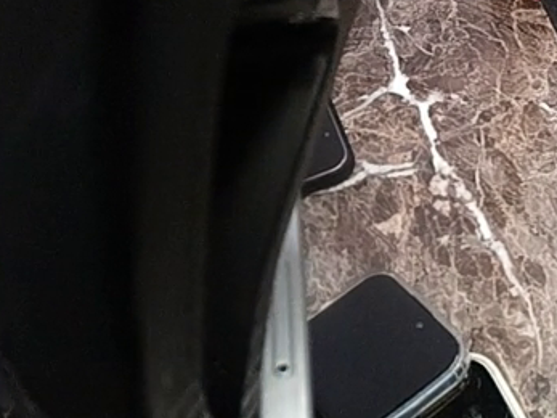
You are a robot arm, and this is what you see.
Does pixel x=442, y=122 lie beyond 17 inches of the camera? no
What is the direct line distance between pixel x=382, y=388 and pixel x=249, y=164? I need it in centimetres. ~17.7 centimetres
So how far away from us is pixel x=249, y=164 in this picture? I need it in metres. I'd estimate 0.064 metres.
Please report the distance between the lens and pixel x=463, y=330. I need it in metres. I'd estimate 0.240 metres.
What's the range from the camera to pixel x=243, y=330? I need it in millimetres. Around 62 millimetres.
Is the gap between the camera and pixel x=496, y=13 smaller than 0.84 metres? yes
